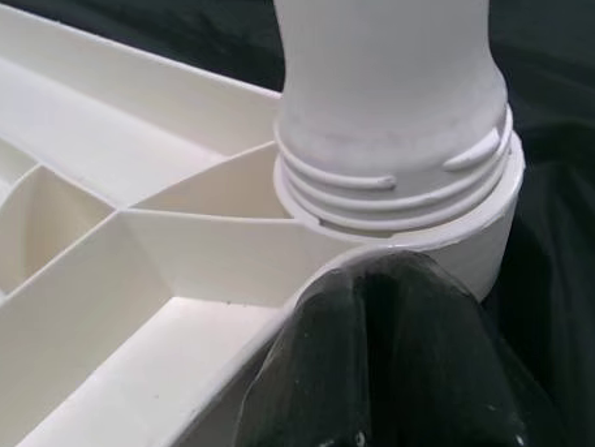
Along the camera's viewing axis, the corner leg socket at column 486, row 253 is 0.11 metres out.
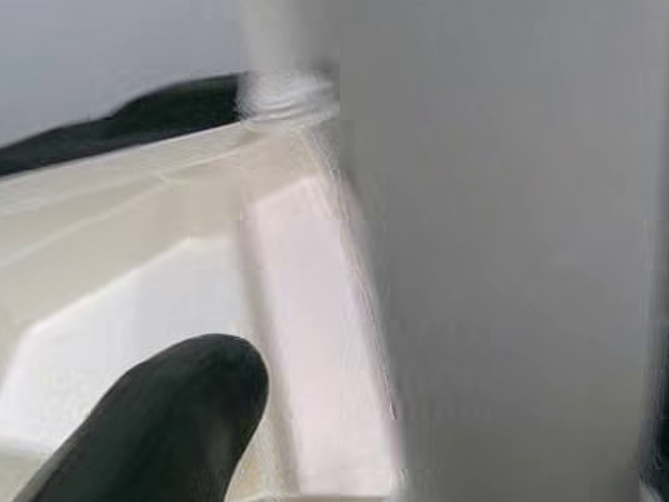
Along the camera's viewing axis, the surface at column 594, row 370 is 0.06 metres out.
